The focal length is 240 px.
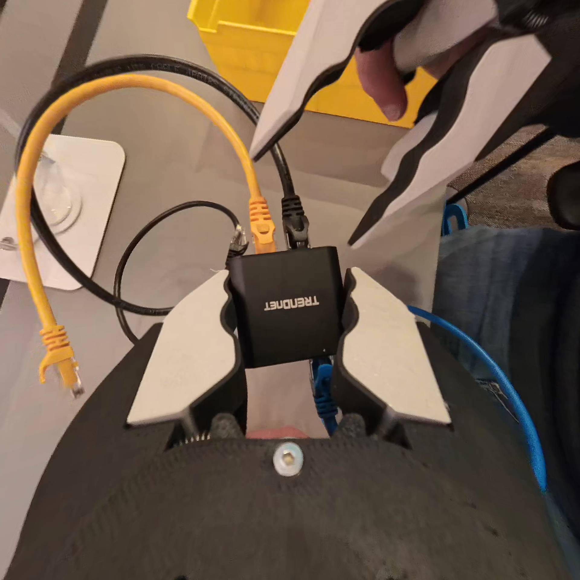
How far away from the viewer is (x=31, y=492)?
0.304 metres

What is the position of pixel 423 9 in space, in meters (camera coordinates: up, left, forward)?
(0.128, -0.061, 0.111)

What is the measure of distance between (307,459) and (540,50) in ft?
0.535

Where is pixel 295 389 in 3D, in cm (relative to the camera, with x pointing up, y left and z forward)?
(-12.1, -0.6, 29.6)

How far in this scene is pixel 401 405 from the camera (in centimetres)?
6.2

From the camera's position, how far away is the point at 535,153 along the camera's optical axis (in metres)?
1.016

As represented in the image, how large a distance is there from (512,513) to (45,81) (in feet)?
2.210

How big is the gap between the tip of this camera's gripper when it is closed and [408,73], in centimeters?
13.8

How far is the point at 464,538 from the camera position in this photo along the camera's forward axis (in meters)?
0.039

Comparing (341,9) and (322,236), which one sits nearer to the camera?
(341,9)

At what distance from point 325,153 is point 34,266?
329 millimetres

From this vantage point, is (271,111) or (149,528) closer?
(149,528)

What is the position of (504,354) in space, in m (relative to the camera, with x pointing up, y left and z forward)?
(-0.078, -0.261, 0.296)

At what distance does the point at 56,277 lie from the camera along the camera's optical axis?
33.9 centimetres

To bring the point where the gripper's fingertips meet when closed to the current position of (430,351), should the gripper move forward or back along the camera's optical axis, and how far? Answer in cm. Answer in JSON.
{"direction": "back", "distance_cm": 6.6}

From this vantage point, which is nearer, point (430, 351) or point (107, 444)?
point (107, 444)

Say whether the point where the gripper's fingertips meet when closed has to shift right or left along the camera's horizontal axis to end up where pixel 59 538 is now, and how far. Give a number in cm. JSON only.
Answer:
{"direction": "left", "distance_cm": 4.0}

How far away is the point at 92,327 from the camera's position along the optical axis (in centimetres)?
32.8

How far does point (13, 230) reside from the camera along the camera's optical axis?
351 millimetres

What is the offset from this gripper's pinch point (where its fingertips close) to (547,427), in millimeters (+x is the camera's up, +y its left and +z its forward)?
(-153, -267, 110)

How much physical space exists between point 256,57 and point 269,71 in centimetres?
2.1

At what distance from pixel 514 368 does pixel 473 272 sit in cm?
12.8

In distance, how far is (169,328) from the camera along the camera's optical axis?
8.6 cm

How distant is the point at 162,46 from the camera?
38.4 cm

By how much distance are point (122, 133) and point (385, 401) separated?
0.490 meters

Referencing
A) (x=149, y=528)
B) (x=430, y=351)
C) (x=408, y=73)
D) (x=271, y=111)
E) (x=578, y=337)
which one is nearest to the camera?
(x=149, y=528)

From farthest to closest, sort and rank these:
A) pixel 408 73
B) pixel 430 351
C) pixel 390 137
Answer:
pixel 390 137, pixel 408 73, pixel 430 351
